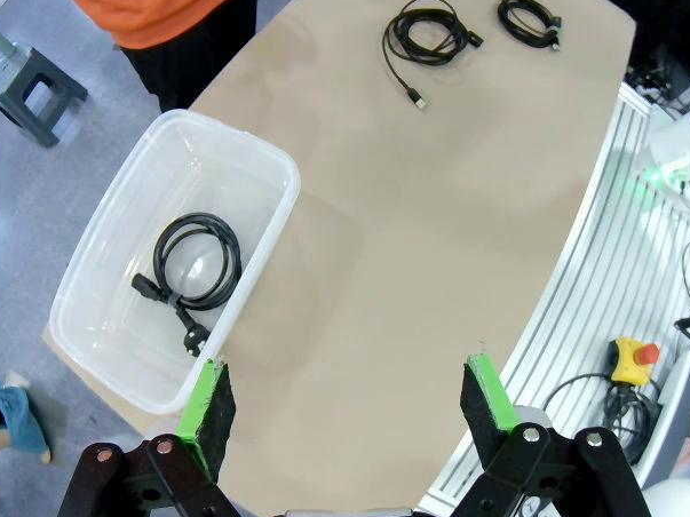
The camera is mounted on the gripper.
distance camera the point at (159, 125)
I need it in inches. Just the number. 18.3
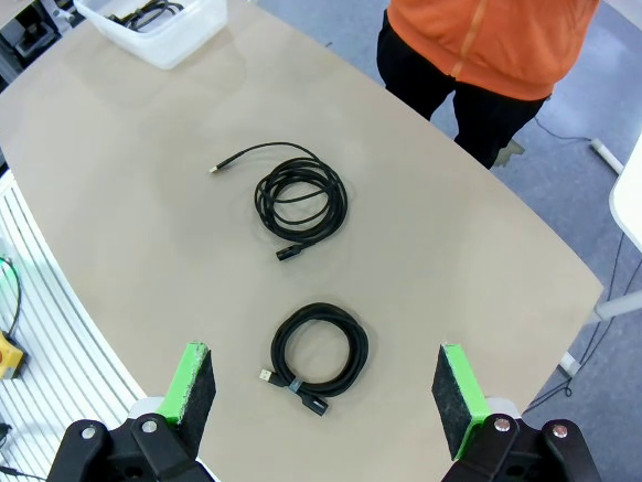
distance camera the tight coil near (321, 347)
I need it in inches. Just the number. 20.2
